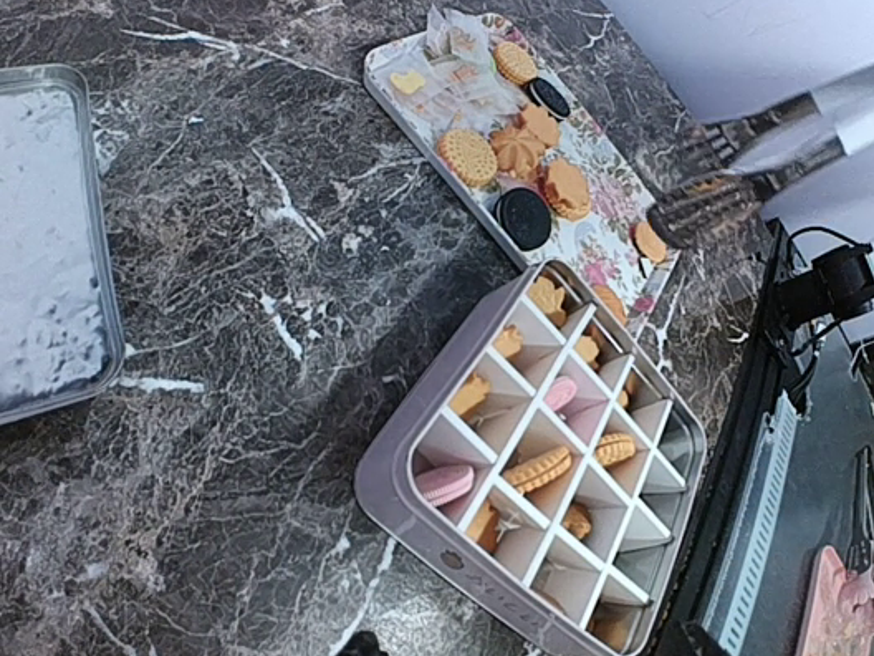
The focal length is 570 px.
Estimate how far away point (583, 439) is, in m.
0.326
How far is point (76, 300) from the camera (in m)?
0.205
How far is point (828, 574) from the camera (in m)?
0.579
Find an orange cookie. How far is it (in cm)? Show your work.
Position in the image: (465, 151)
Opposite edges: (446, 132), (492, 178)
Size in the image = √((492 − 446)² + (178 − 132)²) = 65 px
True size ≈ 4.6 cm
Distance = focal length × true size / size in the image = 570 × 4.6 / 65 = 40.3 cm
